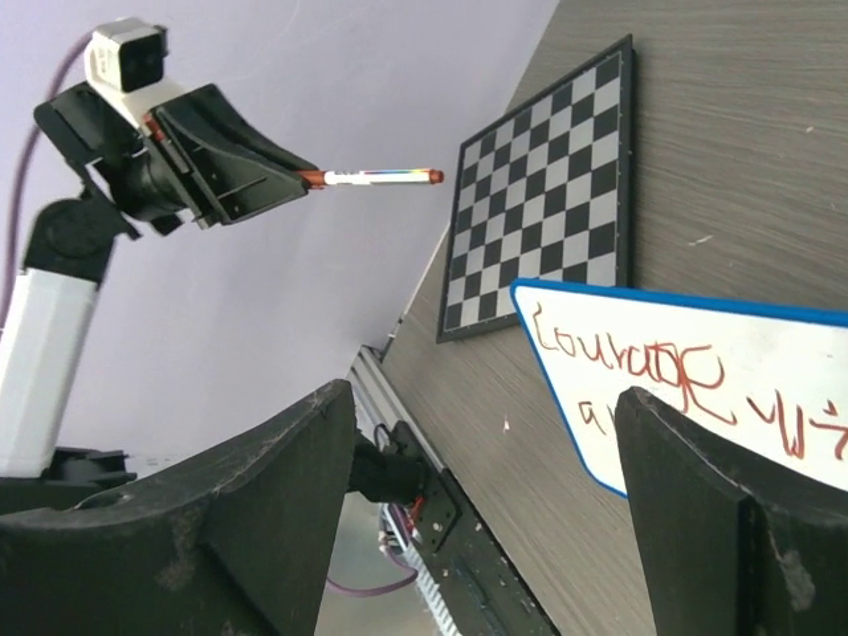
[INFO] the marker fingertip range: 34.5cm
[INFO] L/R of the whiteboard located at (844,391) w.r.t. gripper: Right
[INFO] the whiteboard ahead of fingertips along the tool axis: 5.9cm
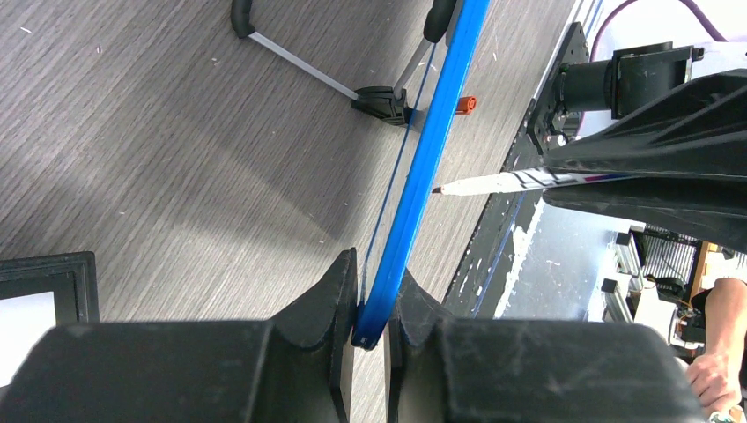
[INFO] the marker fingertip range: 9.0cm
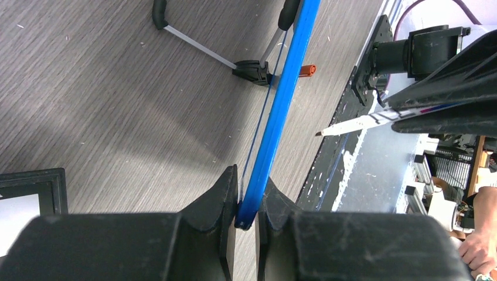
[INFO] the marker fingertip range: 10.7cm
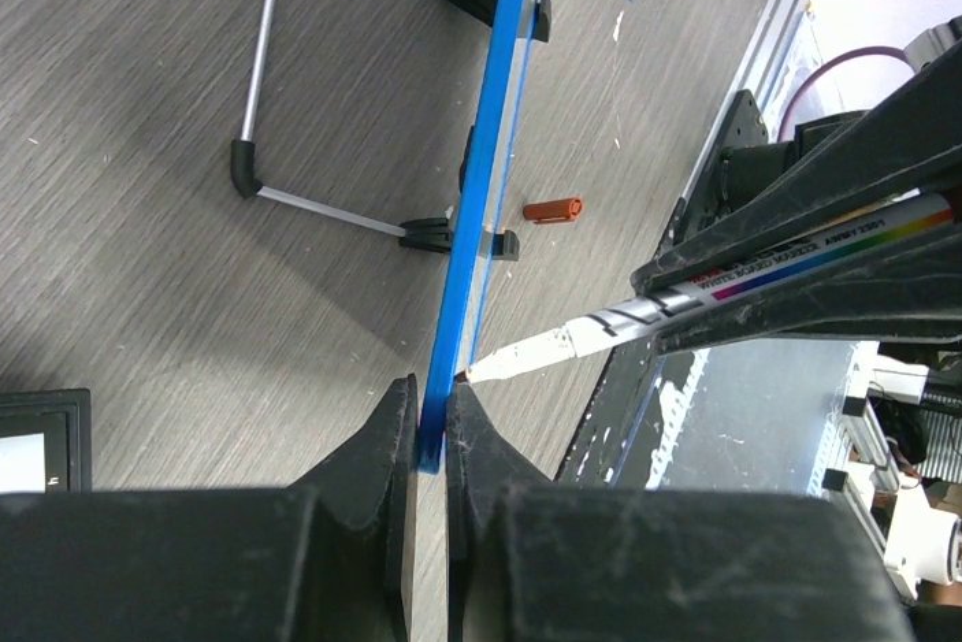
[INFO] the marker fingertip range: 5.5cm
